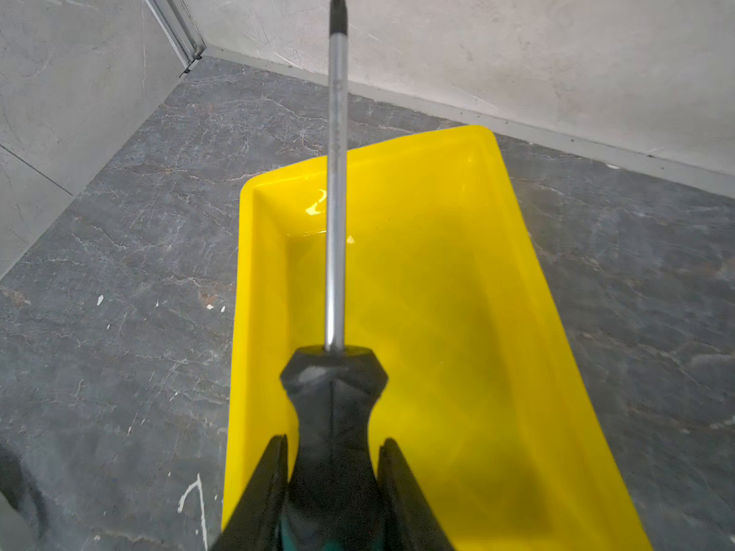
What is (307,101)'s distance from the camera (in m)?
0.35

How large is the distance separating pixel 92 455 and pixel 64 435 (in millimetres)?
37

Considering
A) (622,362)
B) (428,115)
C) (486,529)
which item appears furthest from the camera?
(428,115)

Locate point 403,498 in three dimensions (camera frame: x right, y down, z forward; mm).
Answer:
(7, 41, 62)

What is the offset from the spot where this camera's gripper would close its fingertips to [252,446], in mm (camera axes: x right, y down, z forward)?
(-53, 37, 70)

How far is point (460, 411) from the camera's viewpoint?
8.36 inches

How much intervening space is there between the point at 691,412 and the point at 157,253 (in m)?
0.43

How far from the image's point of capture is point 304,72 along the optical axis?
14.83 inches

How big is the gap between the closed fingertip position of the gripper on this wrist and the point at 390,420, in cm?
13.1

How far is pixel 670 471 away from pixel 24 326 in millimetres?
546

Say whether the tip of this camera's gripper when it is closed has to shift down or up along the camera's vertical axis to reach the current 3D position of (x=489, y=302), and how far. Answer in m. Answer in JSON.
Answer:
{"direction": "up", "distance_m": 0.031}

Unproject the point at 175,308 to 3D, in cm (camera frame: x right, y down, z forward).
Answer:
(-18.1, 2.9, 27.5)

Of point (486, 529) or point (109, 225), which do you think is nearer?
point (486, 529)

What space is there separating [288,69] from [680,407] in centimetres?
46.8

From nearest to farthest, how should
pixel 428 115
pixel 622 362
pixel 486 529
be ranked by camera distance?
pixel 486 529
pixel 622 362
pixel 428 115

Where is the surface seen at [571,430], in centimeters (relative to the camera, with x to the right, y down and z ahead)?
(8.9, 6.5, 14.7)

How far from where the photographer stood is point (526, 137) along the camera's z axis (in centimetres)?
30.2

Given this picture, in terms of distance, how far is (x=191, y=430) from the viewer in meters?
0.23

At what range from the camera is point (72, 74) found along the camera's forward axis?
1.163 ft

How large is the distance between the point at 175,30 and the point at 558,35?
0.48m

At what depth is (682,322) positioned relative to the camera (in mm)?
227

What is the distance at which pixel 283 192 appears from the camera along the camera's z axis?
0.749 feet

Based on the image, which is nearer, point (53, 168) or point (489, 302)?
point (489, 302)

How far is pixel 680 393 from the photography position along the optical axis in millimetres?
212

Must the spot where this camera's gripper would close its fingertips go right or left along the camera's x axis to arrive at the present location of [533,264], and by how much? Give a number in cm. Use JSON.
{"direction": "right", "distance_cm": 9.5}

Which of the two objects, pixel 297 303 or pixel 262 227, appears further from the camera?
pixel 297 303

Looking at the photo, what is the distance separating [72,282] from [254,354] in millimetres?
281
